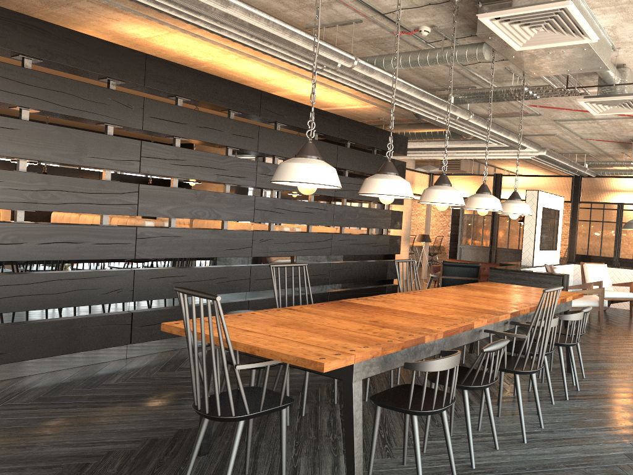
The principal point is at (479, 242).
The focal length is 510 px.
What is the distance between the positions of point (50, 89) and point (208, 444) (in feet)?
10.2

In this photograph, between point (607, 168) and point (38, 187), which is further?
point (607, 168)

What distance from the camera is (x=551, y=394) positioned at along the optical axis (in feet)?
13.8

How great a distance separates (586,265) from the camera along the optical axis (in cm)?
959

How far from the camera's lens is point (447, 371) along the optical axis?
2.62 m

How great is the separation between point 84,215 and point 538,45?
5091 mm

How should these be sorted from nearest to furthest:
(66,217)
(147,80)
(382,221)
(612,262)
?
1. (147,80)
2. (66,217)
3. (382,221)
4. (612,262)

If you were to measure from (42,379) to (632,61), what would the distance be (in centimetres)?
568

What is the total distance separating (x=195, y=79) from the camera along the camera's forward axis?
196 inches

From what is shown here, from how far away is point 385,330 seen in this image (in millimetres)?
2863

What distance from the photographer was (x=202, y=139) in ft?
16.7

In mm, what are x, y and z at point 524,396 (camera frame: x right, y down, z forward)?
(384, 1303, 4352)

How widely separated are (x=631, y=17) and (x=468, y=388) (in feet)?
9.92

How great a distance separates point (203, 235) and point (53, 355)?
5.14 ft

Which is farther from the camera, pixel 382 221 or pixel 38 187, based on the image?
pixel 382 221

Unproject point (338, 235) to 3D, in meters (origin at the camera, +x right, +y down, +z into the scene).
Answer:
(-1.88, -0.09, 6.86)

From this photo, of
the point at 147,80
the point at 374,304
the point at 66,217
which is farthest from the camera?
the point at 66,217

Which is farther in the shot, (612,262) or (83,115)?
(612,262)

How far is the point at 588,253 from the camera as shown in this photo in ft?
40.7

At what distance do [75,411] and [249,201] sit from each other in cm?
271

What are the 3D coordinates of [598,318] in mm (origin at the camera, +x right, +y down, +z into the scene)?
(2054, 1299, 8852)

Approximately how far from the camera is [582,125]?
7.95m

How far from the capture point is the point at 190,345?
238 centimetres
